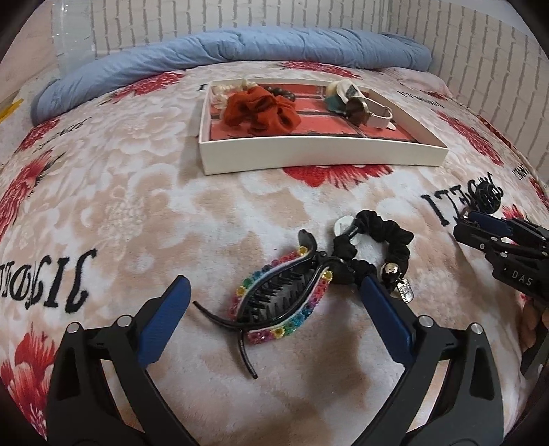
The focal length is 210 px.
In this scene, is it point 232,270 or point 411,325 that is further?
point 232,270

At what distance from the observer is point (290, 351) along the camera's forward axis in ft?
0.321

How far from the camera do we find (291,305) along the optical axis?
10.0cm

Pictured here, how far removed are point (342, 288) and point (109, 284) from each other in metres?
0.160

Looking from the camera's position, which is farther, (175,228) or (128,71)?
(128,71)

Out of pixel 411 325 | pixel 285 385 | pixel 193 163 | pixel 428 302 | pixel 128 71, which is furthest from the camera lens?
pixel 128 71

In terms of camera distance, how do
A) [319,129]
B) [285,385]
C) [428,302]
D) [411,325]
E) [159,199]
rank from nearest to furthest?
[411,325] → [285,385] → [428,302] → [159,199] → [319,129]

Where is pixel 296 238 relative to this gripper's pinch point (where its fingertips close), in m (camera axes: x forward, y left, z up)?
(0.019, -0.016, 0.020)

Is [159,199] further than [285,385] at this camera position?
Yes

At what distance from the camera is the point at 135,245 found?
13.5 cm

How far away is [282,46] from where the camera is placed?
23.89 inches

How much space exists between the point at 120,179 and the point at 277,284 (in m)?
0.194

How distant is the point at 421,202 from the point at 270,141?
165 millimetres

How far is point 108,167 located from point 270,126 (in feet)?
0.658

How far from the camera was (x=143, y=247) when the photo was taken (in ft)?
0.443

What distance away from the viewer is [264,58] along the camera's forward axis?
2.070 ft

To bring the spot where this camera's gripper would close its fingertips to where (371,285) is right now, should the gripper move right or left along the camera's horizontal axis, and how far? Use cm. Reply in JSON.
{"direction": "right", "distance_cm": 5.0}

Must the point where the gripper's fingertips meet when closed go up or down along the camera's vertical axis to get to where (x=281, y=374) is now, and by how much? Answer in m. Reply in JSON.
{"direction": "down", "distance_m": 0.046}

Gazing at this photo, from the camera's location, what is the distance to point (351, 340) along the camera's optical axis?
10.1 cm

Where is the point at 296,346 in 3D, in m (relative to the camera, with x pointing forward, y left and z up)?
(0.100, -0.012, -0.070)

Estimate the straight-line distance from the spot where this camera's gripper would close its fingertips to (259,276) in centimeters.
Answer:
2.1

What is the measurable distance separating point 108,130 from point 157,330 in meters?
0.374

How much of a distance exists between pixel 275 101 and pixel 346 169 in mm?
103

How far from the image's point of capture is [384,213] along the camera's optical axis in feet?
0.557

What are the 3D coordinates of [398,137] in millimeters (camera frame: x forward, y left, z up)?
(278, -198, 128)

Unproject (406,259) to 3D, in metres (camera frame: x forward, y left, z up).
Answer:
(0.125, -0.092, -0.029)

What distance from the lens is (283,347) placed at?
9.9cm
